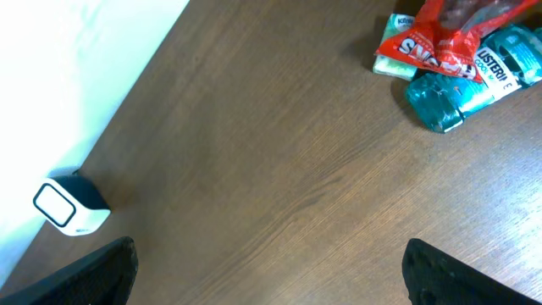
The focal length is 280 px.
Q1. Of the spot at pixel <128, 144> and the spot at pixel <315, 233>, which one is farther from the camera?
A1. The spot at pixel <128, 144>

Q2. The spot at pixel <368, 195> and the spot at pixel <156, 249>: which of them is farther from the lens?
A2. The spot at pixel <156, 249>

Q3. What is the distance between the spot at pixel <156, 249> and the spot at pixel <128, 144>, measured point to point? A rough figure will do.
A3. 226 millimetres

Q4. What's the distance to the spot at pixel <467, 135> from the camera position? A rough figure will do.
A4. 355 millimetres

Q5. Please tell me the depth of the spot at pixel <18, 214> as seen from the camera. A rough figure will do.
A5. 624 millimetres

